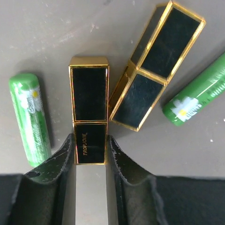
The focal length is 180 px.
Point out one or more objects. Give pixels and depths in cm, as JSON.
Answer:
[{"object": "black-and-gold case", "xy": [89, 108], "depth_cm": 11.3}]

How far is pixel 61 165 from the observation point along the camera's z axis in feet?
0.275

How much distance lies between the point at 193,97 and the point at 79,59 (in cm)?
8.0

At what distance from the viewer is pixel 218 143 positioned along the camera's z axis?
17.1cm

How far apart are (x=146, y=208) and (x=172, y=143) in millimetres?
141

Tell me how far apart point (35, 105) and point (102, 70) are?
0.050 metres

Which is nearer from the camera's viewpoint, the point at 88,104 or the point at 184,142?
the point at 88,104

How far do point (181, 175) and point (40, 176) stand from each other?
15.4 cm

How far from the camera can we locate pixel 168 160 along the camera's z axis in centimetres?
17.3

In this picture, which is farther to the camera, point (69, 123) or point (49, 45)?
point (69, 123)

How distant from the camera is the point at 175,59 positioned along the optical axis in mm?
107

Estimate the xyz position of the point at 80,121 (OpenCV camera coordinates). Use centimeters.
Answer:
(-2.1, 0.6, 11.7)

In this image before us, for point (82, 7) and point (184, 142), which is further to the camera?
point (184, 142)

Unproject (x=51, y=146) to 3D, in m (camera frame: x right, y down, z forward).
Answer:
(-0.052, 0.028, 0.150)

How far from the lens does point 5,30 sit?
0.107 metres

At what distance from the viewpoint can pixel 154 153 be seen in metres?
0.167

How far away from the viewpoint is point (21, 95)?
0.356 feet

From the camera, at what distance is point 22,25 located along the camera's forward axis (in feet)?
0.353
